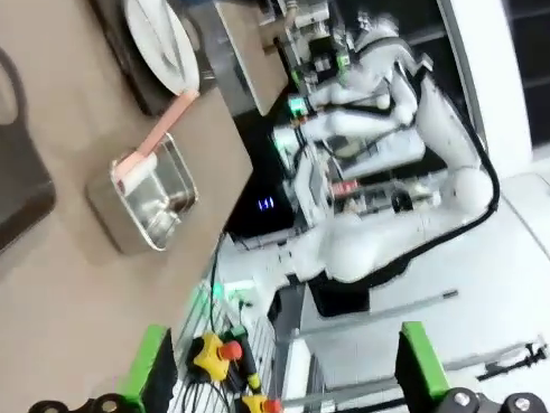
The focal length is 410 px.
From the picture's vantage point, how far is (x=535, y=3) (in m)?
3.56

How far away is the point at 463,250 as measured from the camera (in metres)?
3.82

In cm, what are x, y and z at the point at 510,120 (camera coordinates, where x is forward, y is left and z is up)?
(425.9, -281.7, 105.8)

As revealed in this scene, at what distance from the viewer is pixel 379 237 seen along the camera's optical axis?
3.060ft

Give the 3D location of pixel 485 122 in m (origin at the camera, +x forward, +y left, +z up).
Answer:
(4.354, -2.508, 1.021)

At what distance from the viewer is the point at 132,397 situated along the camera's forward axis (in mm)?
98

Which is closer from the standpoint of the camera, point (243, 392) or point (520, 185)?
point (243, 392)

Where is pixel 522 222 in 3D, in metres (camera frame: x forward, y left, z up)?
(3.704, -2.578, -0.146)

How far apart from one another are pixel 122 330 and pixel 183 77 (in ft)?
1.78

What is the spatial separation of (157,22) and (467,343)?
3.15 metres

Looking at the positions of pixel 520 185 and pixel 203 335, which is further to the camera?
pixel 520 185

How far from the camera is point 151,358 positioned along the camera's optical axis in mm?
116

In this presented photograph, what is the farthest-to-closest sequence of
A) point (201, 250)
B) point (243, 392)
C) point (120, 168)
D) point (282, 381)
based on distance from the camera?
point (282, 381), point (243, 392), point (201, 250), point (120, 168)

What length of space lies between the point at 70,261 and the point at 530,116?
5132 mm

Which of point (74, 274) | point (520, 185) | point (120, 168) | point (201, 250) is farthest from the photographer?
point (520, 185)

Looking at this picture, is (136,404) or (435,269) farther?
(435,269)

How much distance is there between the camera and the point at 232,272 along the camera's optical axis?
1030 millimetres

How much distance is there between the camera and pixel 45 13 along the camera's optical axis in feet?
1.48

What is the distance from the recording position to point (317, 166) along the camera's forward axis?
2683 mm

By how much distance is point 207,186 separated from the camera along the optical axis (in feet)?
2.64

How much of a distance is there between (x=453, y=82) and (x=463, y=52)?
46.4 centimetres

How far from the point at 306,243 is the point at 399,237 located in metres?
0.23

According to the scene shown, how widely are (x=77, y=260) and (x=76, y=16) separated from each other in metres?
0.37
